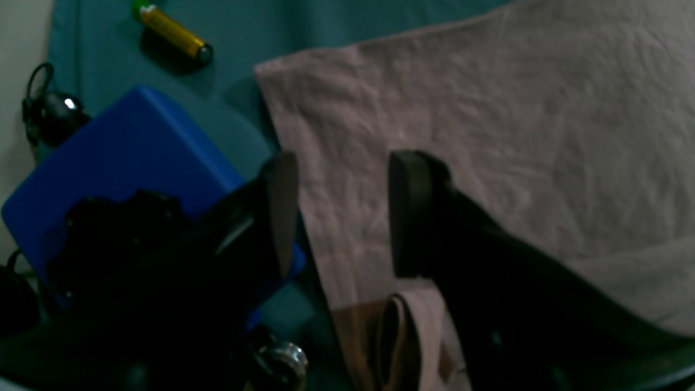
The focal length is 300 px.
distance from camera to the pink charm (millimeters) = not in view
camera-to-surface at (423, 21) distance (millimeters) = 181
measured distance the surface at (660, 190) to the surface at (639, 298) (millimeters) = 64
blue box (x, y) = (119, 163)
